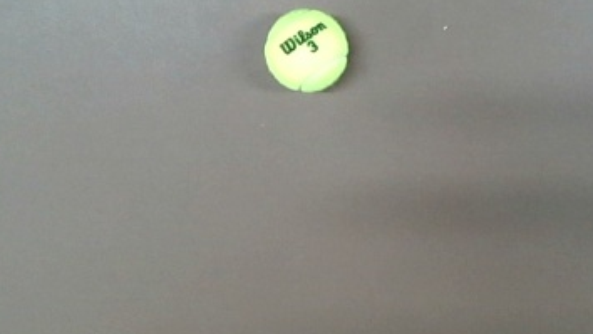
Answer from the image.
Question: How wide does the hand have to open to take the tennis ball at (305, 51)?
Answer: 0.067 m

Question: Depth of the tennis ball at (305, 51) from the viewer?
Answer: 0.518 m

